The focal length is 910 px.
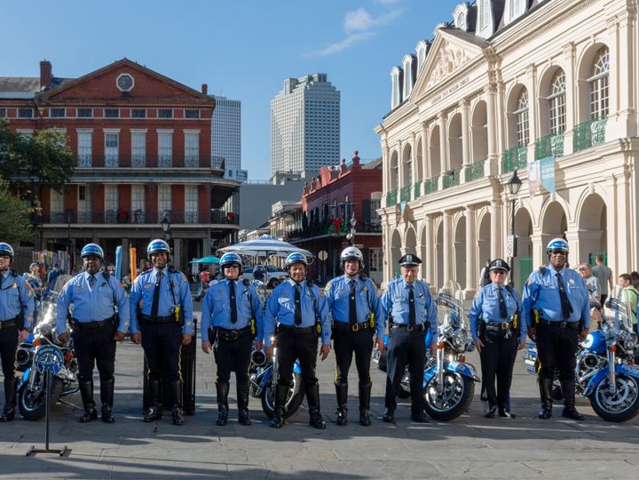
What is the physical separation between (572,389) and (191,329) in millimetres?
4371

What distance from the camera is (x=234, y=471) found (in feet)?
24.8

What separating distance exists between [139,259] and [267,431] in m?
58.9

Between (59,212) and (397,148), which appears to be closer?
(397,148)

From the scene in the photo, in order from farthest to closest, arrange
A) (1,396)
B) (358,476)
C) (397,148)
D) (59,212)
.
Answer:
(59,212)
(397,148)
(1,396)
(358,476)

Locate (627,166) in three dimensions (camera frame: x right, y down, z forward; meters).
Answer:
(8.28, -1.99, 25.13)

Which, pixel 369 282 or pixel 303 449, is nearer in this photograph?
pixel 303 449

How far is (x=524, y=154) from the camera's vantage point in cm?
3227

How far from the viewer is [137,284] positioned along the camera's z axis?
977 cm

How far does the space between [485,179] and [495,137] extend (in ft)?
5.34

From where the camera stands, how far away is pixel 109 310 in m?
9.76

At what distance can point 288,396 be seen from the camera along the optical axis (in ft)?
32.9

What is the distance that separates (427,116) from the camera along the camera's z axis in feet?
141

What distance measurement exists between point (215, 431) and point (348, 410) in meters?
2.03

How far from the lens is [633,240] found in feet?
81.8

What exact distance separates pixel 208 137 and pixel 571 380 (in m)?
52.9

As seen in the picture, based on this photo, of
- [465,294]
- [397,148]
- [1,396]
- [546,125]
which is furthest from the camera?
[397,148]

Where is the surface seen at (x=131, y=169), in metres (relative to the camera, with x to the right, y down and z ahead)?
(-12.83, -4.82, 61.11)

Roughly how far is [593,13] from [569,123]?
3.42 m

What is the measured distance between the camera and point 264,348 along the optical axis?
10.0 metres

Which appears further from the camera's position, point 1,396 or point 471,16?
point 471,16

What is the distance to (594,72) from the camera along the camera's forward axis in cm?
2793

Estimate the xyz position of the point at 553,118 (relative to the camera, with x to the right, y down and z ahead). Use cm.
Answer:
(778, -406, 3083)
